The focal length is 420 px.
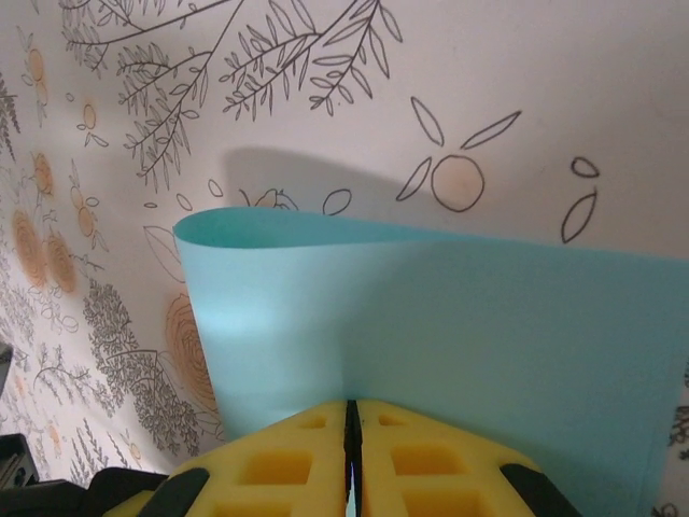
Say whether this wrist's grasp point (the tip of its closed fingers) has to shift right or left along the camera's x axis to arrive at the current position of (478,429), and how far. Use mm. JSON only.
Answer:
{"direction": "right", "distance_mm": 23}

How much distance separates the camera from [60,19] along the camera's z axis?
138mm

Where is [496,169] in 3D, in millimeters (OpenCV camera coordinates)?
(23, -14, 65)

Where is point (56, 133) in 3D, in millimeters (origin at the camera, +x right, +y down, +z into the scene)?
(-112, -48, 160)

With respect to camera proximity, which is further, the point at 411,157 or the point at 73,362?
the point at 73,362

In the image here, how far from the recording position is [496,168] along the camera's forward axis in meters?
0.06

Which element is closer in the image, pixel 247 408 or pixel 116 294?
pixel 247 408

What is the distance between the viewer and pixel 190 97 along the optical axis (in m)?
0.11

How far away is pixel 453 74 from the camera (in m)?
0.07

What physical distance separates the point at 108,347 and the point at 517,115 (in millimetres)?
181

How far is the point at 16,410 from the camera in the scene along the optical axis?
12.51 inches

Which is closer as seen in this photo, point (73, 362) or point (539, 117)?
point (539, 117)

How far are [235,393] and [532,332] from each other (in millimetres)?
78

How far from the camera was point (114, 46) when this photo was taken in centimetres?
12.2

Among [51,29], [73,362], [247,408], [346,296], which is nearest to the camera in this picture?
[346,296]

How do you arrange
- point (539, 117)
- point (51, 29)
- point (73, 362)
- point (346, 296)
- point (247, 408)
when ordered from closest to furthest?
1. point (539, 117)
2. point (346, 296)
3. point (247, 408)
4. point (51, 29)
5. point (73, 362)

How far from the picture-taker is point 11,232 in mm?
225

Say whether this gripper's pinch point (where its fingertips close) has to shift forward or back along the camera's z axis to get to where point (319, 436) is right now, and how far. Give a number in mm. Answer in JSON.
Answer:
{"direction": "back", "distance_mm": 21}

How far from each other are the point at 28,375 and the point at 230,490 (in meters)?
0.29

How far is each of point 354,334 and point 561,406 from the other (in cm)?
3.8

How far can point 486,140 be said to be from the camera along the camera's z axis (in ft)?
0.21

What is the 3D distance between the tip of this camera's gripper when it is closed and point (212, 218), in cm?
5.5

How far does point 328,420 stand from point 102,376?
155mm

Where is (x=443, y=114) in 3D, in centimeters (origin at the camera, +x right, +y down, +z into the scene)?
(1.5, -2.3, 6.8)

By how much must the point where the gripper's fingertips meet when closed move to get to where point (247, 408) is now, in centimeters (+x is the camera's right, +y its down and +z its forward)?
(-2.8, 0.4, 1.8)

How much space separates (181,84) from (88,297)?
11.6 cm

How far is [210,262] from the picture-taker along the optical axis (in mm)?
97
